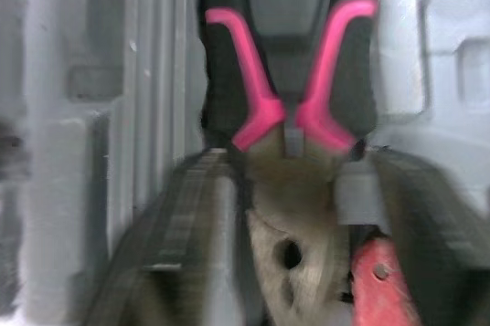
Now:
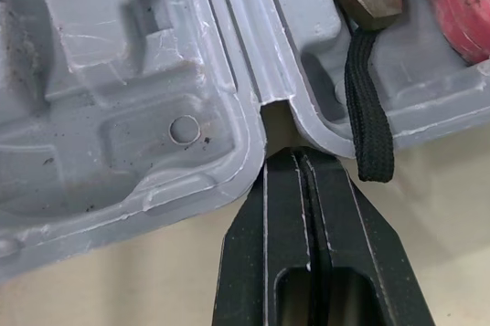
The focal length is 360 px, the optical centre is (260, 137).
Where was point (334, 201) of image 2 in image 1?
on the gripper
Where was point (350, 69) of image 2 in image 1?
out of view
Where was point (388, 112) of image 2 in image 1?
out of view
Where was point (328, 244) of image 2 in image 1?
on the gripper
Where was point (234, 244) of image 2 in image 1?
on the gripper
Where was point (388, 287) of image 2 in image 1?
on the gripper
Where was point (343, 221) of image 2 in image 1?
on the gripper
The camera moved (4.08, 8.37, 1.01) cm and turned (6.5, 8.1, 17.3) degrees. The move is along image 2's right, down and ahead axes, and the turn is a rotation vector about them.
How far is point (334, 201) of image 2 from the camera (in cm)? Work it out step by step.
Match in image 1: it moves with the camera, so can't triangulate
Depth by eye ≈ 6.9 cm
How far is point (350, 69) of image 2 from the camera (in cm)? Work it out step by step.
Match in image 1: out of view, so can't triangulate
Depth by eye ≈ 9.2 cm
